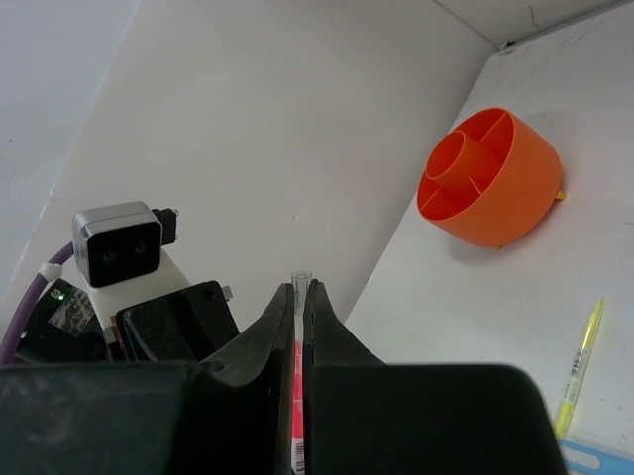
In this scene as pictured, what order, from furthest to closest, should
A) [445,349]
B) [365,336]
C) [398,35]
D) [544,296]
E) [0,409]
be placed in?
[398,35] → [365,336] → [445,349] → [544,296] → [0,409]

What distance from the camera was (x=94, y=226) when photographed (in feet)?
0.67

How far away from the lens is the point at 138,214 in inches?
8.80

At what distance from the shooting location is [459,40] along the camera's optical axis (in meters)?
0.71

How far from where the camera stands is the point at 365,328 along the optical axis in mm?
662

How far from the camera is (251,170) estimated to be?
2.235 ft

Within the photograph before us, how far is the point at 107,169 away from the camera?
633 mm

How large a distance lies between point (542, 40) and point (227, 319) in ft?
2.06

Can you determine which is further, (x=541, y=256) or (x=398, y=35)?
(x=398, y=35)

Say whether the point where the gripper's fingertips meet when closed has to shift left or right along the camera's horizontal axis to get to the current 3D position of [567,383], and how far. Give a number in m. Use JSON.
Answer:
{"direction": "right", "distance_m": 0.216}

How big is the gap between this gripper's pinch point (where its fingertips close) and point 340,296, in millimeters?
614

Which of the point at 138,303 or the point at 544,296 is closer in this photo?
the point at 138,303

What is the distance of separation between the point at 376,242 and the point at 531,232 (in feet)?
1.11

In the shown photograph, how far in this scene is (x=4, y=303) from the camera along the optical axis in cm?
63.7

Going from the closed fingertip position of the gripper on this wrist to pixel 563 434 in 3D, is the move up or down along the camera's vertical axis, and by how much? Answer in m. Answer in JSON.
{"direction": "down", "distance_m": 0.138}

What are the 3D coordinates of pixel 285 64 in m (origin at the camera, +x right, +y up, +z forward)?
(-0.056, 0.298, 0.662)

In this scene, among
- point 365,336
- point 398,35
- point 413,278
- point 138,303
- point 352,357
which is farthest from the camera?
point 398,35

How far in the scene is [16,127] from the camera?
59.9 centimetres

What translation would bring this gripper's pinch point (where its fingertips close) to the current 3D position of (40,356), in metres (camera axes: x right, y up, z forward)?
(-0.174, -0.056, 0.099)

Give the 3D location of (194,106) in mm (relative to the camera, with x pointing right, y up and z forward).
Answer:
(-206, 221, 644)

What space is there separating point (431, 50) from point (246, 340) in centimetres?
75.3

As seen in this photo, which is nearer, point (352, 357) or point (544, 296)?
point (352, 357)

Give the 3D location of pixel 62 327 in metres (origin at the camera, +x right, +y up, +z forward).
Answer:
(-0.169, -0.057, 0.255)

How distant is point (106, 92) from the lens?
61.5 cm

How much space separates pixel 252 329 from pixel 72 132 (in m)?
0.67

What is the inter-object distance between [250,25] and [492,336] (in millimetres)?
591

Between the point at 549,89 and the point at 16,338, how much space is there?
2.056ft
